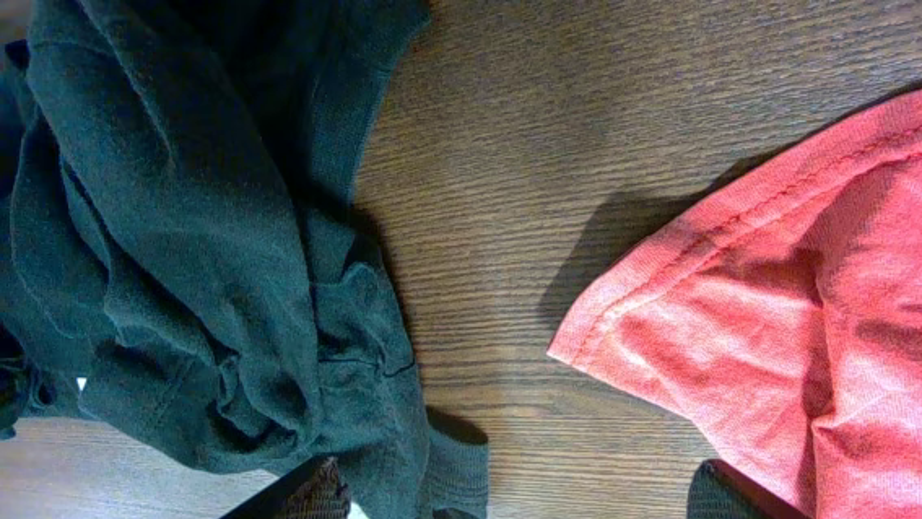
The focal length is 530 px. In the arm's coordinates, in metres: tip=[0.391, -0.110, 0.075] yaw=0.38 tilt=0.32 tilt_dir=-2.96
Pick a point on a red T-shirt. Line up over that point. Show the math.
Red T-shirt: pixel (846, 293)
Going straight down, the gripper lands at: (592, 323)
Gap right in the image: about 0.064 m
Gap up in the image: about 0.020 m
Image right, in the arm's axes = (cos(yaw), sin(yaw)) = (cos(0.38), sin(0.38)) = (0.929, 0.371)
Image up, in the arm's axes = (-sin(yaw), cos(yaw)) = (-0.371, 0.929)
Move = gap right * image right + gap up * image up = 0.064 * (0.929, 0.371) + 0.020 * (-0.371, 0.929) = (0.052, 0.042) m
Goal = tip + move = (0.391, -0.110) + (0.052, 0.042) = (0.443, -0.068) m
Distance to move = sqrt(0.052^2 + 0.042^2) = 0.067 m
Already lined up (within 0.02 m)? 0.067 >= 0.02, so no
